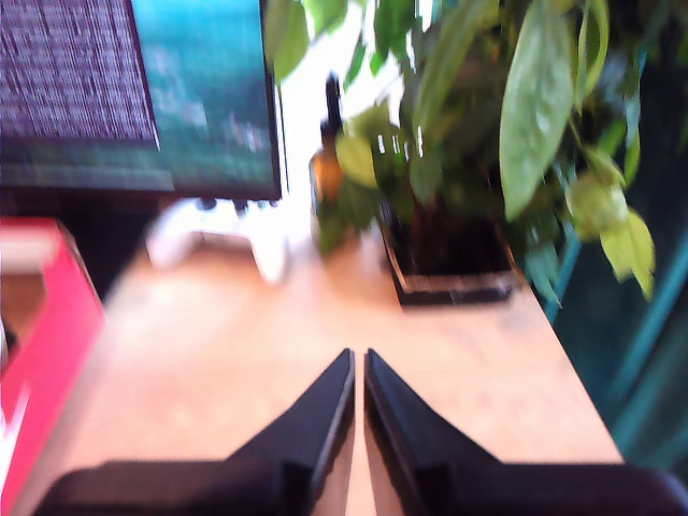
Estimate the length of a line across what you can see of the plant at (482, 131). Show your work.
Real size ≈ 22.4 cm
Edge pixels: (358, 116), (639, 152)
Apparent size = √((639 − 358)² + (152 − 116)²) = 283 px
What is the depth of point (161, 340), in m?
0.478
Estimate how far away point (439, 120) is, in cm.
38.2
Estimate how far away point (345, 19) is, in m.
0.462
